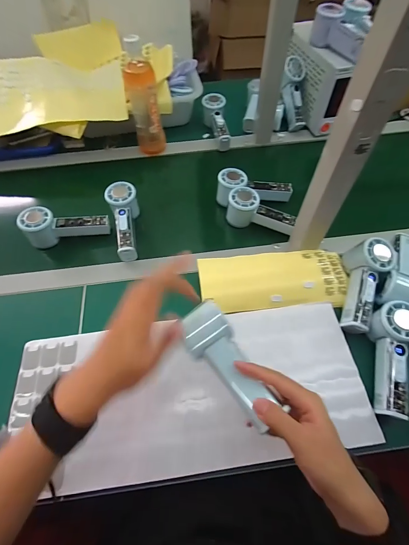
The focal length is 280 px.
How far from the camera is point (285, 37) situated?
0.510m

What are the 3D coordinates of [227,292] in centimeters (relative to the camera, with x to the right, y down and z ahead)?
(3.6, 3.2, 44.2)

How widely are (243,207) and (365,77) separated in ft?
0.861

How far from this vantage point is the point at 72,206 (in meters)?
0.951

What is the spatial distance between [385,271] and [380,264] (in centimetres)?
1.3

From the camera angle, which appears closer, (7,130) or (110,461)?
(110,461)

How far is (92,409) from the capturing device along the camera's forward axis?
10.23 inches

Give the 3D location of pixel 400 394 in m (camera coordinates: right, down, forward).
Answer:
(0.253, 0.157, 0.357)

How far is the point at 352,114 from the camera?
29.3 centimetres

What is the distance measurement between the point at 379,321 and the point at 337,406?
0.132 meters

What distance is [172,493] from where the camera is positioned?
0.369m

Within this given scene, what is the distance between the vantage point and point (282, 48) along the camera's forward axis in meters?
0.523

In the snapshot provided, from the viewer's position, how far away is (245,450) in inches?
13.63

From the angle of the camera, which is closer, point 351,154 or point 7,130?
point 351,154

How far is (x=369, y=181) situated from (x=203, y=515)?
0.822 meters

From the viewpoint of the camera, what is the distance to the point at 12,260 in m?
0.825

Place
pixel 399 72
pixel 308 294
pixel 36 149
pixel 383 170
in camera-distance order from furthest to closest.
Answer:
pixel 383 170, pixel 36 149, pixel 308 294, pixel 399 72

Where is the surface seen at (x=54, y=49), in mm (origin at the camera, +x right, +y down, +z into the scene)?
(-367, -548, 680)

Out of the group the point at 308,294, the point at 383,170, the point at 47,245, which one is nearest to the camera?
the point at 308,294

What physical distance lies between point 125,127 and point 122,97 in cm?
7.8

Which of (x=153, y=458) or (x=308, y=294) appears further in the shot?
(x=308, y=294)

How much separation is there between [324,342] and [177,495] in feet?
0.947

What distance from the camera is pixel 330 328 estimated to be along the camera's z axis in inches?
16.52
